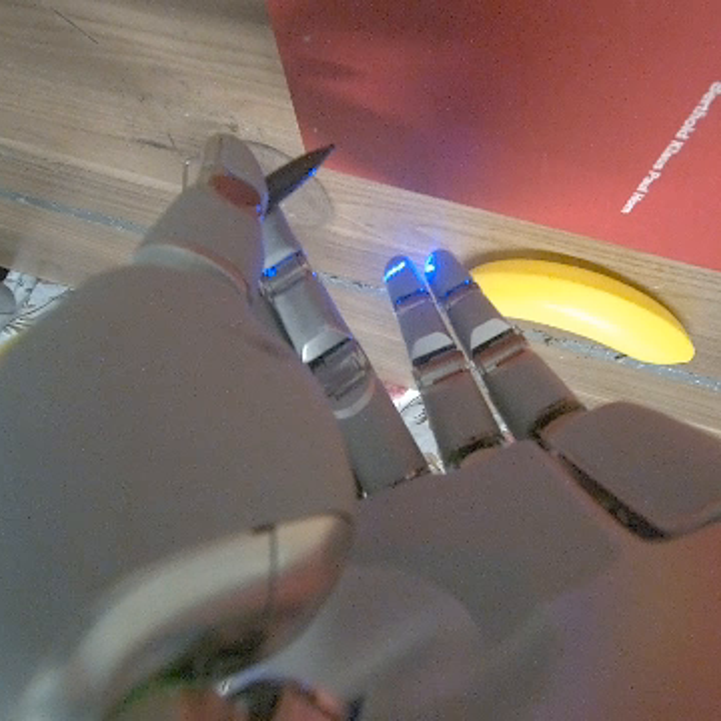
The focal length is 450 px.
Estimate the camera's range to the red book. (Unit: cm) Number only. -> 13.7
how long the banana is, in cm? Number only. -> 13.9
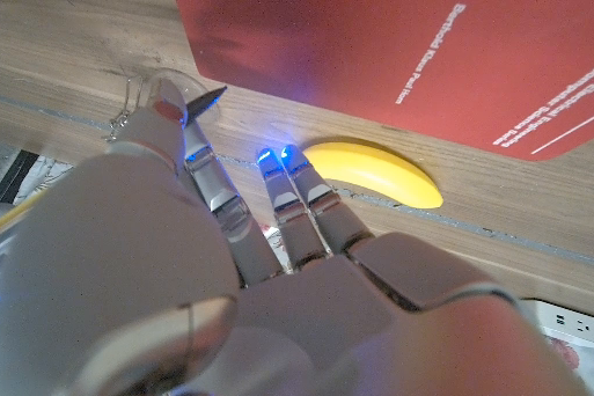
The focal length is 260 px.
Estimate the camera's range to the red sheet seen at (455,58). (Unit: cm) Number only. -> 12.5
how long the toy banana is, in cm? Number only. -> 14.1
